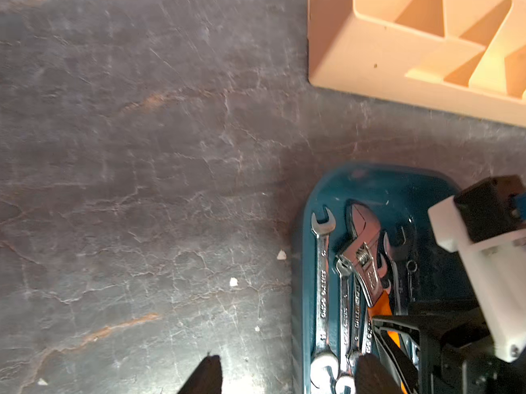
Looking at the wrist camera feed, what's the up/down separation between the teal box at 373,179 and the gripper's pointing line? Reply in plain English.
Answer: In tool coordinates, the vertical delta from the gripper's pointing axis to the teal box at 373,179 is 0.2 inches up.
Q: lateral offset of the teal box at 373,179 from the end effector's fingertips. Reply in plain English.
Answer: The side-to-side move that centers the gripper on the teal box at 373,179 is 2.9 inches to the right.
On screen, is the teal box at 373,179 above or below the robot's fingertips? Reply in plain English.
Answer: In the picture, the teal box at 373,179 is above the robot's fingertips.
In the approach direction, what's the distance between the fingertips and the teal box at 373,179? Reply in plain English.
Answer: The remaining forward travel before the fingers are even with the teal box at 373,179 is 6.4 inches.
